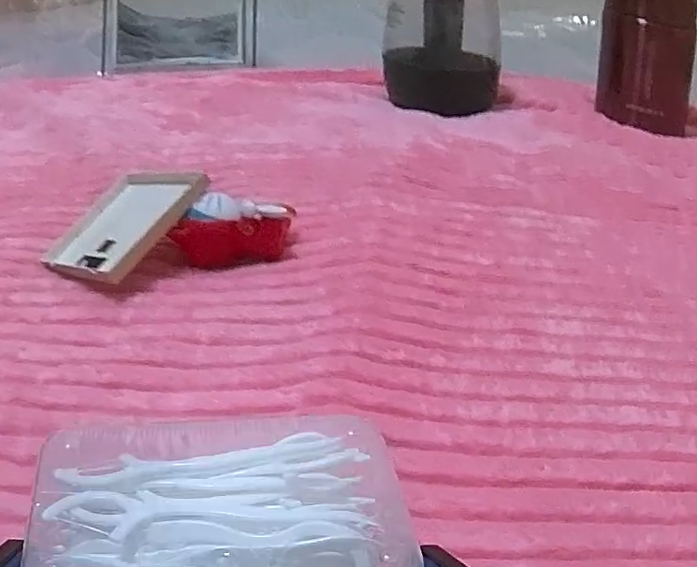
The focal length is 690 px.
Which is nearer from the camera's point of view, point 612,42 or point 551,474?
point 551,474

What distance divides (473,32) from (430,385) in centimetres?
51.0

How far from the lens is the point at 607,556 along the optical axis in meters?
0.234

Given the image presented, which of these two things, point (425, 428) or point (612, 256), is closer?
point (425, 428)

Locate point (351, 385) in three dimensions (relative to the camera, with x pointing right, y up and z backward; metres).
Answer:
(0.001, -0.045, -0.308)

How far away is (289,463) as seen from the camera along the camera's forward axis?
0.467 ft

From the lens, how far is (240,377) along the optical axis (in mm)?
314

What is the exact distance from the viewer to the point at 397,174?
1.689ft

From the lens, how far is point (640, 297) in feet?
1.317

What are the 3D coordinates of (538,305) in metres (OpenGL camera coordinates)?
(0.107, -0.010, -0.383)

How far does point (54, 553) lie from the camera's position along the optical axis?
4.41 inches

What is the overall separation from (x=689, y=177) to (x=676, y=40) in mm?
215

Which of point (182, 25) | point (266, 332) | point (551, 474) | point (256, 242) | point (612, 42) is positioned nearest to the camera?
point (551, 474)

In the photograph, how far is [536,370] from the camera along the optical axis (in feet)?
1.086

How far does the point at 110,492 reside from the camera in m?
0.129

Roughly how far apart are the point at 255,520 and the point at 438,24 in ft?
2.187

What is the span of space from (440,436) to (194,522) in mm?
176

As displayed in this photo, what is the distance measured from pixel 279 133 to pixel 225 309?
294mm

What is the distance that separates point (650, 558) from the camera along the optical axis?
23.3cm

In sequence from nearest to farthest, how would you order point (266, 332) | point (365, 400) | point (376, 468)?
point (376, 468)
point (365, 400)
point (266, 332)

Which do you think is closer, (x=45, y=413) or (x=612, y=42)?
(x=45, y=413)

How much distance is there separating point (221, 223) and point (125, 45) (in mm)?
635

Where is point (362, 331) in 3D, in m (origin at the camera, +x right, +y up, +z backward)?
(0.007, -0.023, -0.343)
